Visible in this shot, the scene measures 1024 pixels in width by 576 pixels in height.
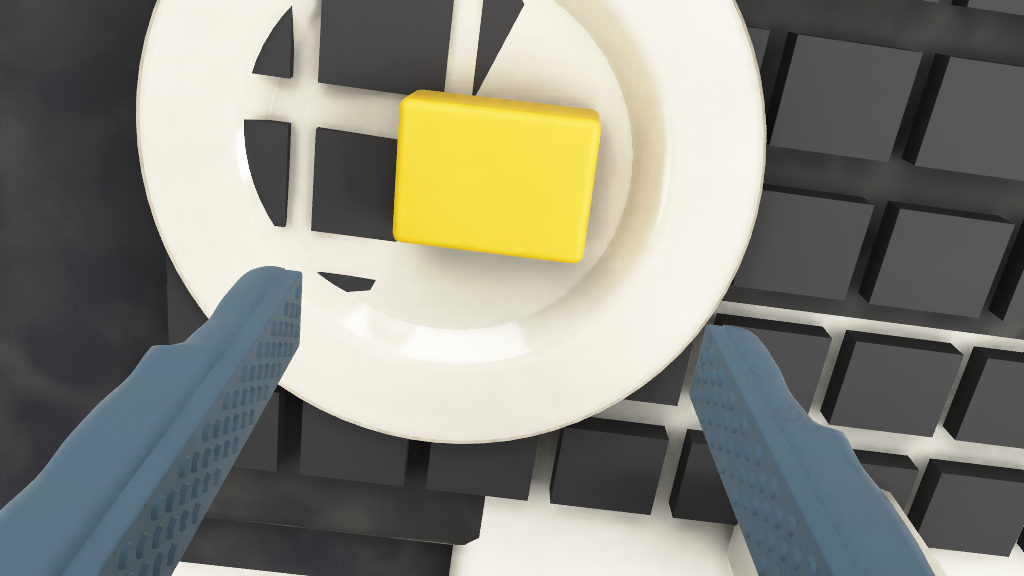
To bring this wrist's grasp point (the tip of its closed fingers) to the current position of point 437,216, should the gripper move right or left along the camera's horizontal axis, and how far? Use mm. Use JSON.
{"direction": "left", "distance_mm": 21}

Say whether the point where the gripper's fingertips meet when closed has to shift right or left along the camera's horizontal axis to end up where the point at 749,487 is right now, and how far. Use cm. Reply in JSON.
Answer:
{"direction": "right", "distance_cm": 4.0}

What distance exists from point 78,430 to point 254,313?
0.04 meters

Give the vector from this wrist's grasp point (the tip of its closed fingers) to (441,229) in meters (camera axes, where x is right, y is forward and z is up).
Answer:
(-0.020, 0.085, 0.027)

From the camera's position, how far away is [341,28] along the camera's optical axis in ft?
0.84

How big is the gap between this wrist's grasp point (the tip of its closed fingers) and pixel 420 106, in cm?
9.9

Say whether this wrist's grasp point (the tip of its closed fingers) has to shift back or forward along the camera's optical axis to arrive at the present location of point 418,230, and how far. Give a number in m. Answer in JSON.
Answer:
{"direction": "forward", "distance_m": 0.086}

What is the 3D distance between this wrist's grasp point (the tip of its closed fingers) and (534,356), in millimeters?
117

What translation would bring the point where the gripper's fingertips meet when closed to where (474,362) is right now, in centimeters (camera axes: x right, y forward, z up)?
(-1.1, 11.9, -1.7)

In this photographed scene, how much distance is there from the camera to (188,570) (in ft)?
1.25

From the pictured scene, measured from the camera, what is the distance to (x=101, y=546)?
87 mm

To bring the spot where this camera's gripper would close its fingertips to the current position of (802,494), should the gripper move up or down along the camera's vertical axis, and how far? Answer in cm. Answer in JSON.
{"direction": "down", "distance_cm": 1.9}

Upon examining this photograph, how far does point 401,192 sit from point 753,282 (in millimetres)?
126

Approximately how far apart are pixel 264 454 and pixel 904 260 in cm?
24.3

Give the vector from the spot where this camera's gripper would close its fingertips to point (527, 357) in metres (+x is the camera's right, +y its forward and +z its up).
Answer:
(0.007, 0.116, -0.015)

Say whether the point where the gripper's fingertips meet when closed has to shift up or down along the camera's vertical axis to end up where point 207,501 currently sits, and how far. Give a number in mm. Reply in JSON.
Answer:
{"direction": "down", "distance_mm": 21}

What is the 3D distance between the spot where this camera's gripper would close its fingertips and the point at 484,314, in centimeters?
12.1

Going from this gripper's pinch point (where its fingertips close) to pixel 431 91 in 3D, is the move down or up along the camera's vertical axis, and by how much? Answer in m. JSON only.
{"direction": "up", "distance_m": 0.071}

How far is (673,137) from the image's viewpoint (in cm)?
25.5

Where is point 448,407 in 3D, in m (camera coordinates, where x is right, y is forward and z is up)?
(-0.023, 0.292, -0.042)
